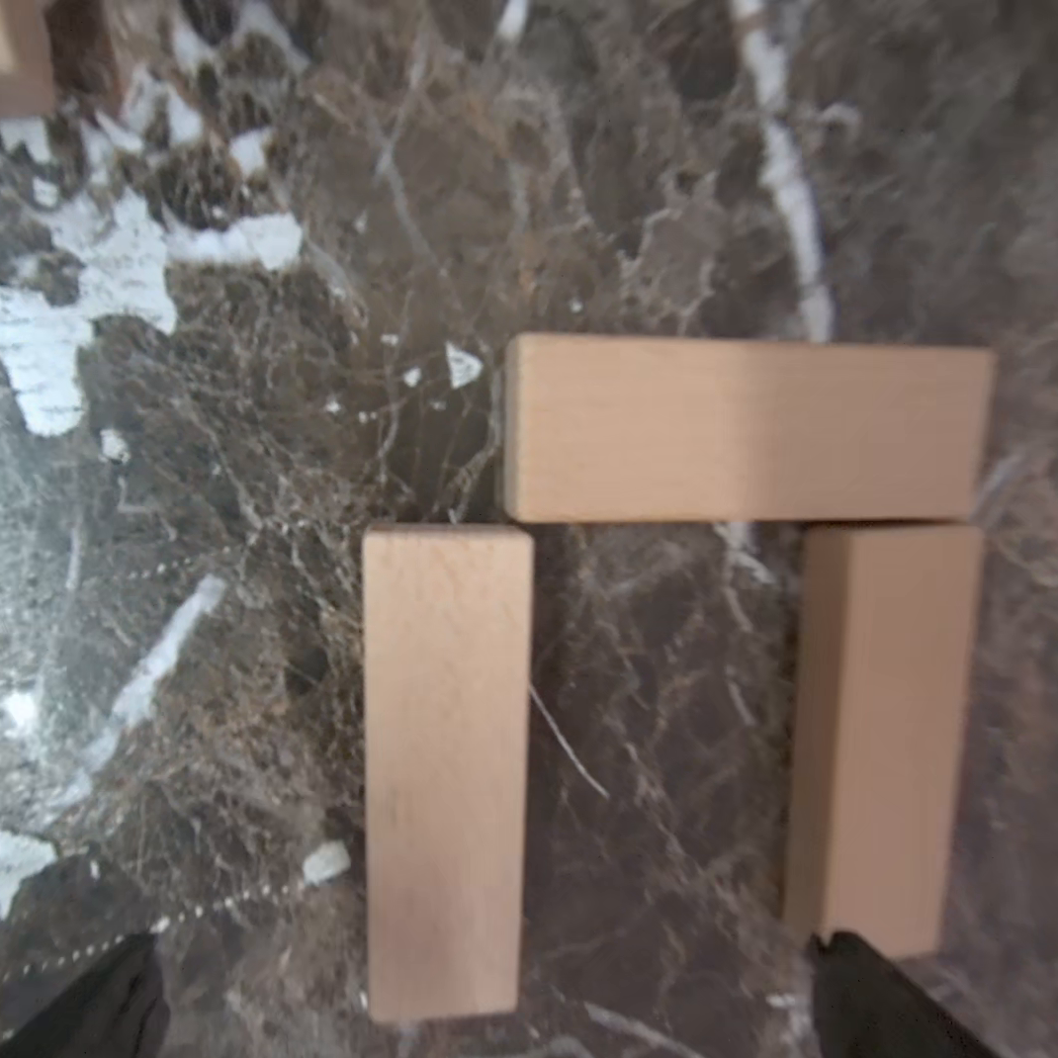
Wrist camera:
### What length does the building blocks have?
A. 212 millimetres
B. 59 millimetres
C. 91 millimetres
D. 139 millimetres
C

